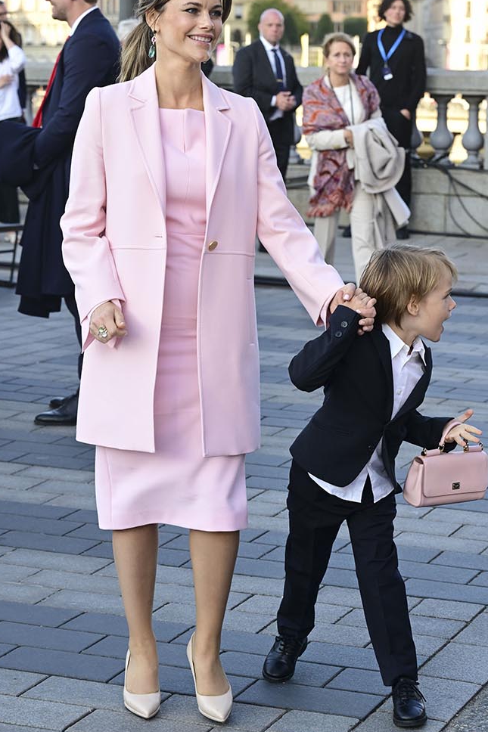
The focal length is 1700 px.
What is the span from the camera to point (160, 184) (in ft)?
12.5

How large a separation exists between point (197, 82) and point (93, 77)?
3061 mm

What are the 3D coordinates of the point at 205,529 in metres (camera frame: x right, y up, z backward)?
(-0.09, -0.38, -3.91)

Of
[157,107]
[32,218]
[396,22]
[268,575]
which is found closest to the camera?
[157,107]

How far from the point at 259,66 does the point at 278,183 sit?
378 inches

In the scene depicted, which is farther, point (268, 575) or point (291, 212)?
point (268, 575)

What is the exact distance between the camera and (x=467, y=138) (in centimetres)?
1454

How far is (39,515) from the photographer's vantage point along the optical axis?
5.82m

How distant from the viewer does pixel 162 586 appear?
16.4ft

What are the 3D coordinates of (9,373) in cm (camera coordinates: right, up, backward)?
(-117, -4, -852)

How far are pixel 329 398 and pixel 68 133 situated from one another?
127 inches

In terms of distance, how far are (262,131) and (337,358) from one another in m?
0.60

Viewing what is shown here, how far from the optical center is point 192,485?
3.93 metres

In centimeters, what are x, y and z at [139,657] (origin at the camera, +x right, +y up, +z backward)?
(-24, -68, -398)

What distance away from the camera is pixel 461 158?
15.8m

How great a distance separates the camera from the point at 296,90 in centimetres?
1388

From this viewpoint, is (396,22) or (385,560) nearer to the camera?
(385,560)

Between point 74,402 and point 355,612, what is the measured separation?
2.79 meters

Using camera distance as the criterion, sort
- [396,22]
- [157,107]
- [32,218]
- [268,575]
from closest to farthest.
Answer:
[157,107] → [268,575] → [32,218] → [396,22]

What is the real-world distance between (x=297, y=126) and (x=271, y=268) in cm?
341

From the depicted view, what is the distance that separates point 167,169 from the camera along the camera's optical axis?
3.85 metres

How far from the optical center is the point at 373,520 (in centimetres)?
400

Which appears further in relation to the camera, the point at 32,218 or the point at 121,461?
the point at 32,218
